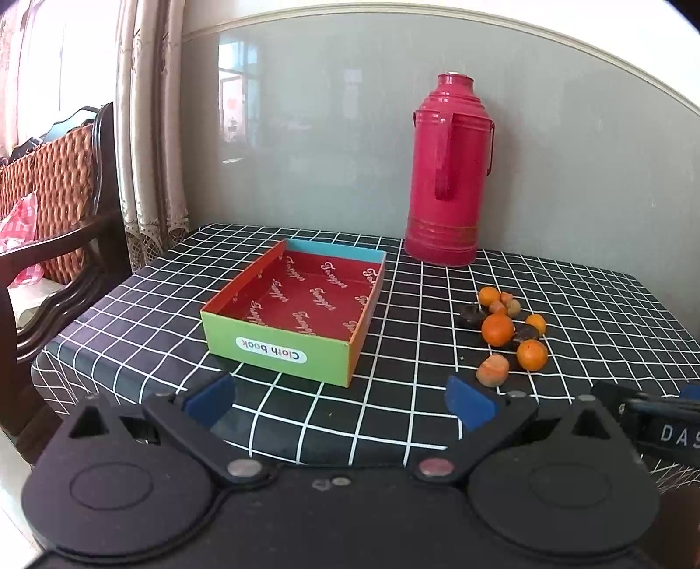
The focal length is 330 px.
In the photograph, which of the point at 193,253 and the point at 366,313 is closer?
the point at 366,313

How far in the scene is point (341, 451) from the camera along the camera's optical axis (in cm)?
25.2

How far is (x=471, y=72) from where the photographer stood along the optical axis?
1.727ft

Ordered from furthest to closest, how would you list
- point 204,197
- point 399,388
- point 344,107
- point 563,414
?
point 204,197, point 344,107, point 399,388, point 563,414

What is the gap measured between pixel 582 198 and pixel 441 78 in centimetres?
42.7

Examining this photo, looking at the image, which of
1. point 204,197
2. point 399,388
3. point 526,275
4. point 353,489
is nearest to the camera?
point 353,489

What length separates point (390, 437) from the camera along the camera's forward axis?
263 mm

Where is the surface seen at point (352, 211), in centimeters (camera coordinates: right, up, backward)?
(2.2, 19.0, -72.4)

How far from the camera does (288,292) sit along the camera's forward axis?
475 millimetres

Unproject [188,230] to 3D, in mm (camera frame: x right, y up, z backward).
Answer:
(-404, 169, -776)

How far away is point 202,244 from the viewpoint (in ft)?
2.128

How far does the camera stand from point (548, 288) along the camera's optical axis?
1.712 ft

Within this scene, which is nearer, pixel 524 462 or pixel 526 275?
pixel 524 462

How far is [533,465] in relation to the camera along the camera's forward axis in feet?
0.177

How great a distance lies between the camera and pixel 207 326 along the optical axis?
1.060ft

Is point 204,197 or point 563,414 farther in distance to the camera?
point 204,197

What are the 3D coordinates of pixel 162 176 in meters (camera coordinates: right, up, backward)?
(-0.443, 0.291, -0.675)

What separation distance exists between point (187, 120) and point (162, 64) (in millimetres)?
182

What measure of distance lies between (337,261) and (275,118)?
0.412 metres

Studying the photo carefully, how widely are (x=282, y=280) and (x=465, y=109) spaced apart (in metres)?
0.418

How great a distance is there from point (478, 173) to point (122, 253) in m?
0.889

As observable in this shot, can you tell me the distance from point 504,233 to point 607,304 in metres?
0.286

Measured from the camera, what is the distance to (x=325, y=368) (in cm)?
30.5
